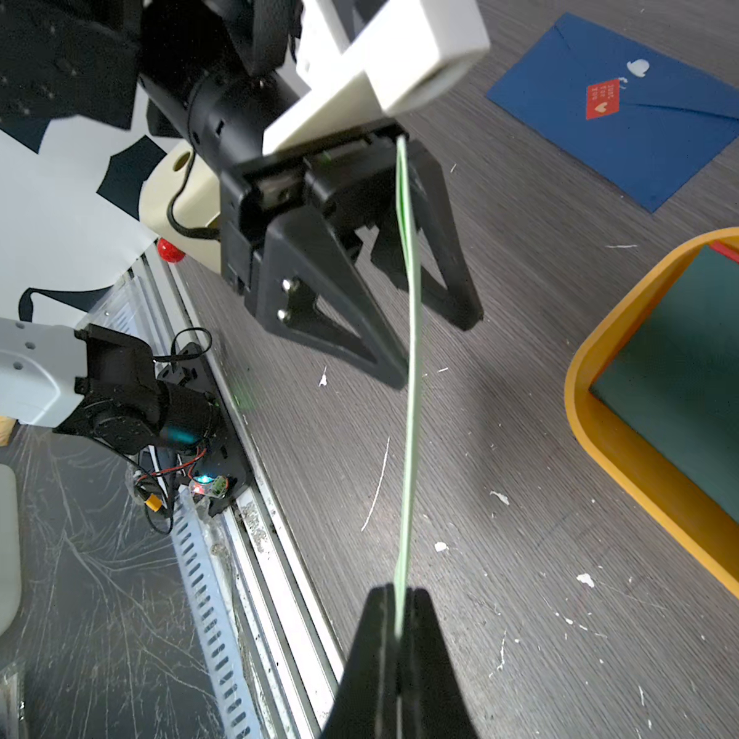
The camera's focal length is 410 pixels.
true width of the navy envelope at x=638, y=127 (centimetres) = 11.4
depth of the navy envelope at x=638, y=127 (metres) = 0.360
